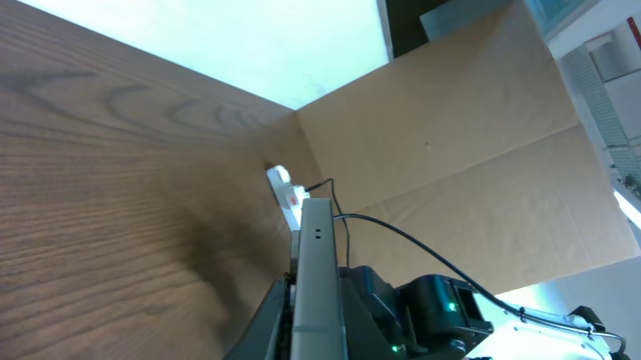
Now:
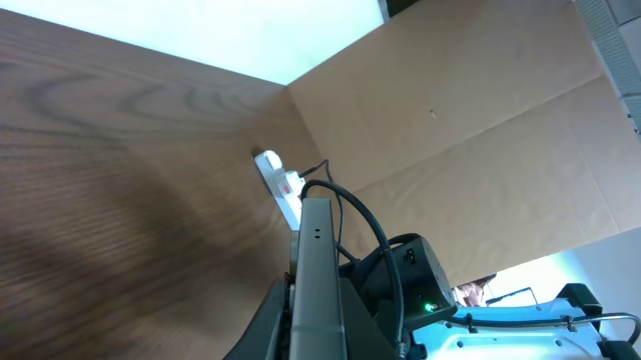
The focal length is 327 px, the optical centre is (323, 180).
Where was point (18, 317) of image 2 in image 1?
[92, 267]
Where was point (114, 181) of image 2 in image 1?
[159, 174]
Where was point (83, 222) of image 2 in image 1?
[136, 203]
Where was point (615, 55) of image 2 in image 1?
[601, 109]
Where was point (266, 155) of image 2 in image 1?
[277, 169]
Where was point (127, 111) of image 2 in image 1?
[170, 118]
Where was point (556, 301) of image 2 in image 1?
moved
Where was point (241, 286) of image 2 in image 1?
[250, 279]
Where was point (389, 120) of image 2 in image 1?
[388, 149]
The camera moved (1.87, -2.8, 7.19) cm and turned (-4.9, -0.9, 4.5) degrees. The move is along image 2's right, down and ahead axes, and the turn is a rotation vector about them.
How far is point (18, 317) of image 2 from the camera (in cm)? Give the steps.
Match in image 1: (92, 267)
Lens distortion: small
Without the rotation = (92, 267) rotated by (4.9, 0.9, -4.5) degrees = (110, 254)
Disparity in x = 110 - 18 = 92 px
Pixels from centre = 110 - 323 = -213 px
Depth = (focal length * move right - pixels from centre * move ahead) / disparity = (327 * 1.87 - (-213) * 7.19) / 92 = (611.49 - (-1531.47)) / 92 = 2142.96 / 92 = 23.3 cm
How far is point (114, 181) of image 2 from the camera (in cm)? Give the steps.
Match in image 1: (159, 174)
Lens distortion: small
Without the rotation = (159, 174) rotated by (4.9, 0.9, -4.5) degrees = (164, 159)
Disparity in x = 164 - 114 = 50 px
Pixels from centre = 164 - 323 = -159 px
Depth = (focal length * move right - pixels from centre * move ahead) / disparity = (327 * 1.87 - (-159) * 7.19) / 50 = (611.49 - (-1143.21)) / 50 = 1754.7 / 50 = 35.1 cm
